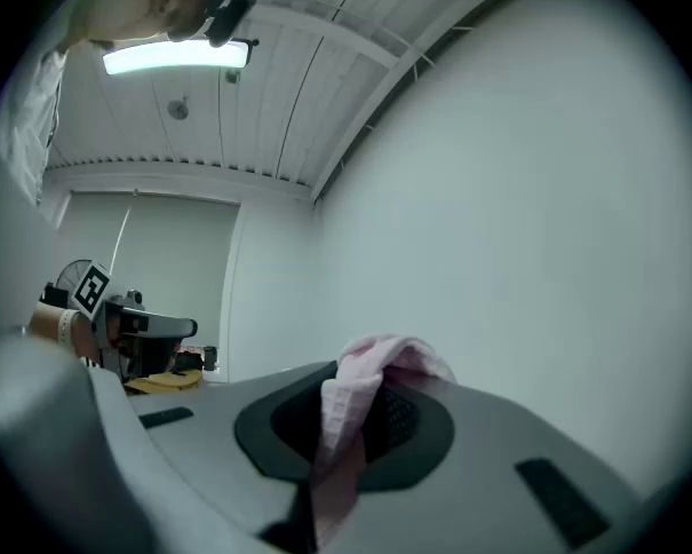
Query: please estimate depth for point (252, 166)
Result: 1.9 metres from the camera.
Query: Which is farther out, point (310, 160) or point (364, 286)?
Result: Point (310, 160) is the more distant one.
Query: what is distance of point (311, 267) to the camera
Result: Maybe 2.1 metres.
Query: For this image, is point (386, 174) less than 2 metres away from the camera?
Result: Yes
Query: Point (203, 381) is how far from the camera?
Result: Approximately 1.4 metres.
